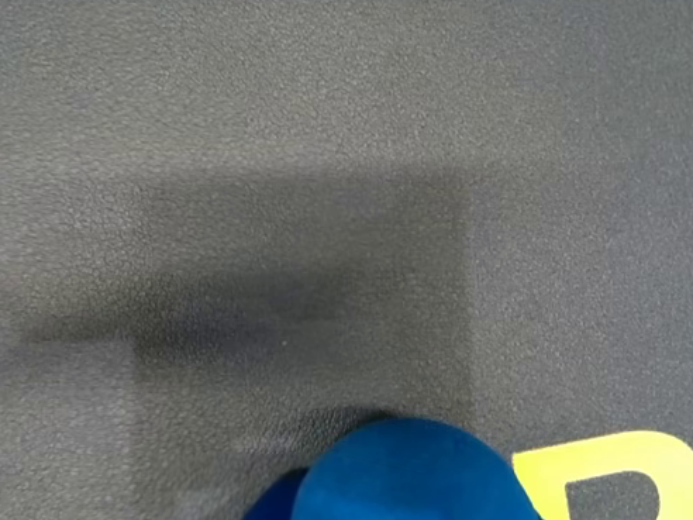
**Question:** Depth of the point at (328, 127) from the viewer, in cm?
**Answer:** Maybe 11cm.

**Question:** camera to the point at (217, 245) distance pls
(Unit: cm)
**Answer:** About 10cm from the camera.

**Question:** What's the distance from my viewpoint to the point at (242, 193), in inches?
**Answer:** Roughly 4in.

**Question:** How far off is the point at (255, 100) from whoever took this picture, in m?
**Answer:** Somewhere near 0.11m.

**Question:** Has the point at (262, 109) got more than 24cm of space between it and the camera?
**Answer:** No.

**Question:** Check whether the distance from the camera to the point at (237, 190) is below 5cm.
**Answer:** No.

